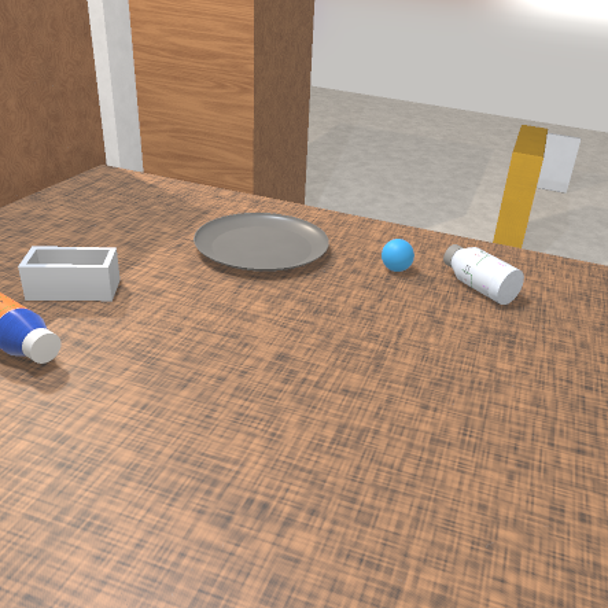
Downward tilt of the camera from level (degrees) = 31
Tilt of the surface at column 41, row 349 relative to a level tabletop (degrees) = 90
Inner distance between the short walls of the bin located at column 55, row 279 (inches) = 3.1
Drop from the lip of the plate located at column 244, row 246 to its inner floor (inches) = 0.5
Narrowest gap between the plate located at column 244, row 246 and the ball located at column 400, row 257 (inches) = 2.9
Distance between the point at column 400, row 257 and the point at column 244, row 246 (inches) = 8.3
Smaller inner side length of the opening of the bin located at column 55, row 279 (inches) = 1.5
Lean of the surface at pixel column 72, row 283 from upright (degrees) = 0
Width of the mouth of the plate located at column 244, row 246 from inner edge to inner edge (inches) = 6.9
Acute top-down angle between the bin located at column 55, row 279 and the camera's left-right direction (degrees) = 4
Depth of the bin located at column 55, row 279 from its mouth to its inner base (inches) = 1.4
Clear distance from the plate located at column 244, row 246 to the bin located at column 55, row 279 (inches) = 4.0
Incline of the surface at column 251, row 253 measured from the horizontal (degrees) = 0
